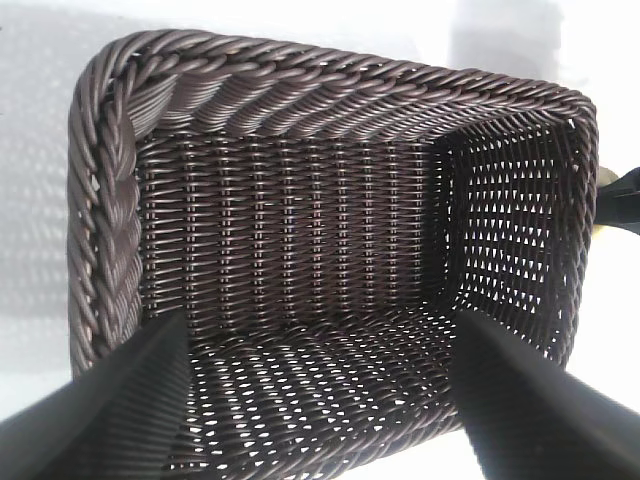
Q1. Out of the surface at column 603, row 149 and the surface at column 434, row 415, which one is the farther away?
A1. The surface at column 603, row 149.

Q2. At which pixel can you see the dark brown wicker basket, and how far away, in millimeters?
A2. column 330, row 84, 204 mm

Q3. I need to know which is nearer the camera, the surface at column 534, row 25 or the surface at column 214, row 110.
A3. The surface at column 214, row 110.

